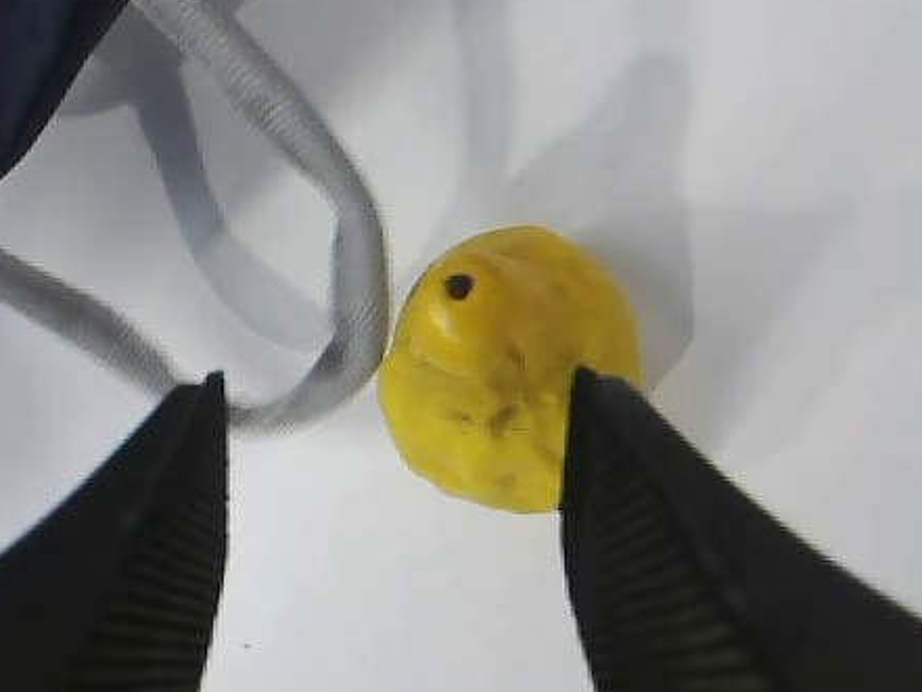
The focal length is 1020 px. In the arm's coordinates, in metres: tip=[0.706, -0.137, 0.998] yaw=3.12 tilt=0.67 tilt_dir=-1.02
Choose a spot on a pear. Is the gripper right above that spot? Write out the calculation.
Pear: pixel (511, 364)
Going straight down, the gripper lands at: (640, 392)
Offset right in the picture ~ -0.019 m
Offset up in the picture ~ 0.009 m
Picture right, in the arm's axes = (cos(yaw), sin(yaw)) = (cos(3.12), sin(3.12)) = (-1.000, 0.022)
Picture up, in the arm's axes = (-sin(yaw), cos(yaw)) = (-0.022, -1.000)
Move = offset right * picture right + offset up * picture up = -0.019 * (-1.000, 0.022) + 0.009 * (-0.022, -1.000) = (0.019, -0.009) m
Goal = tip + move = (0.706, -0.137) + (0.019, -0.009) = (0.725, -0.146) m
Length of the move = sqrt(0.019**2 + (-0.009)**2) = 0.021 m
Lined up (within 0.02 m)? 0.021 >= 0.02, so no
